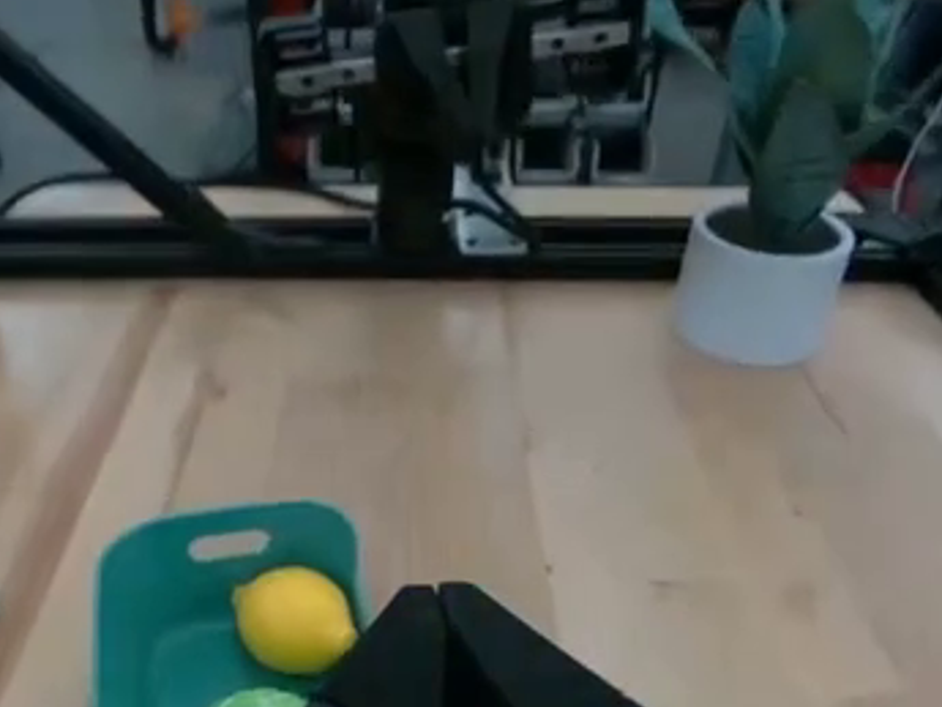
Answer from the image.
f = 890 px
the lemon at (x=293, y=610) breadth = 0.045 m.
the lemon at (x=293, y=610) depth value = 0.350 m.
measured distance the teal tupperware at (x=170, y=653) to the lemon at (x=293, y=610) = 0.066 m.
